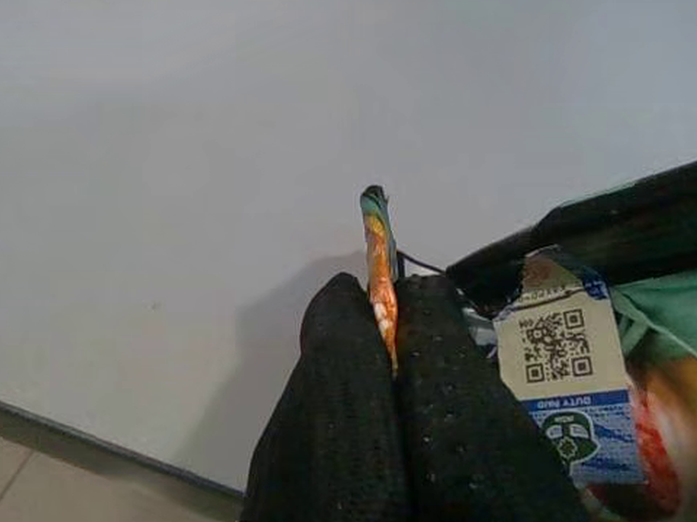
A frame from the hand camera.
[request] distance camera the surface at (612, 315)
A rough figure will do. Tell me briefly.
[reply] Looks like 92 mm.
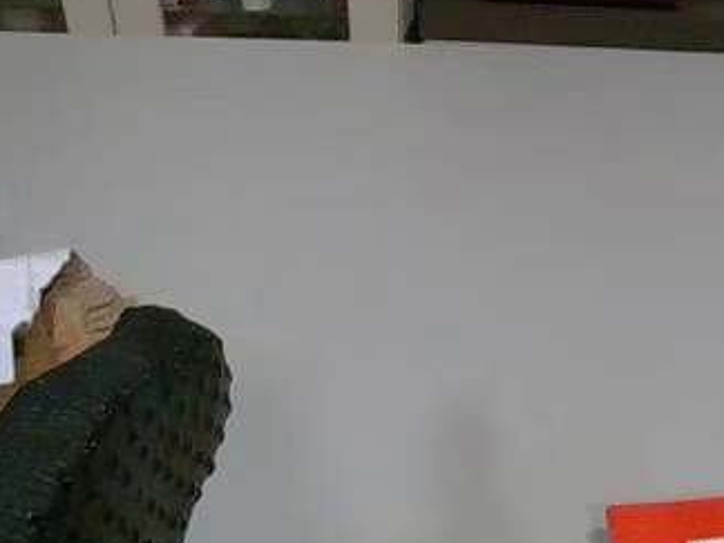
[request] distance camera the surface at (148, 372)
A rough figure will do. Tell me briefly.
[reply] Looks like 83 mm.
